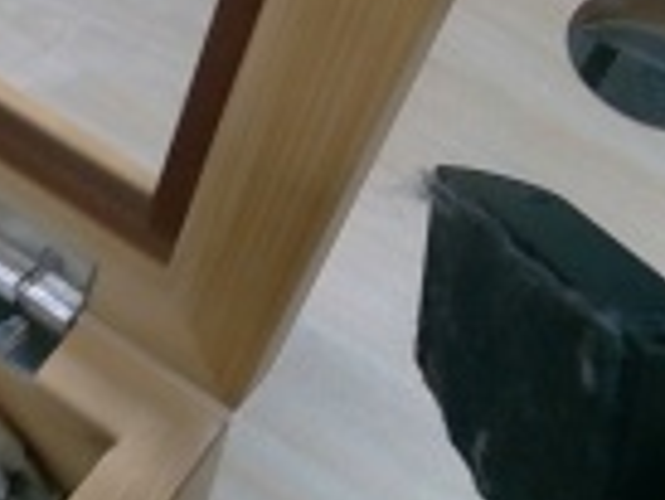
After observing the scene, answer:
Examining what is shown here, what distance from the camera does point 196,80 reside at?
0.430 ft

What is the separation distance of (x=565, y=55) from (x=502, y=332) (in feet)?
0.730

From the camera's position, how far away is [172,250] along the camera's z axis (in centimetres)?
14.9

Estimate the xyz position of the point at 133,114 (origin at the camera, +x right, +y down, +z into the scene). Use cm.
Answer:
(-5.1, -3.5, 26.7)

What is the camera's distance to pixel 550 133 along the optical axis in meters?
0.286

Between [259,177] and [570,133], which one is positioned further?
[570,133]

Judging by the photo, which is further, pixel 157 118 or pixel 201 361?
pixel 157 118

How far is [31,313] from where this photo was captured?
0.159 m

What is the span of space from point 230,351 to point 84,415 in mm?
23

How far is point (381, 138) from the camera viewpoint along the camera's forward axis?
135 millimetres

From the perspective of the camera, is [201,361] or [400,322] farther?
[400,322]

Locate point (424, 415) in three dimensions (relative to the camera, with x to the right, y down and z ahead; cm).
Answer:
(1.8, 3.6, 24.3)

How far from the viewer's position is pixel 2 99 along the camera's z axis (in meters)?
0.156

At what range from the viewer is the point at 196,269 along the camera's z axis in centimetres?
14.7

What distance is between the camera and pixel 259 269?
14.3 cm

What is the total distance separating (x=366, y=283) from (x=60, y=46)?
0.102 meters

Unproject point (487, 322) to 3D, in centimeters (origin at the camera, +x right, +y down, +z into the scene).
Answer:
(1.2, 0.6, 9.2)

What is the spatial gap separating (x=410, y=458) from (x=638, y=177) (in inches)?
3.83

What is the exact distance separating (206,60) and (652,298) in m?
0.066

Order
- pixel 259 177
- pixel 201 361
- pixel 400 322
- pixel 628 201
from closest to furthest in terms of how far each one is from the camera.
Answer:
pixel 259 177
pixel 201 361
pixel 400 322
pixel 628 201

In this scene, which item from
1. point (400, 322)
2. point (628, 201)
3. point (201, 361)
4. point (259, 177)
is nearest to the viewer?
point (259, 177)

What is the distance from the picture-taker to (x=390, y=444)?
0.238 m
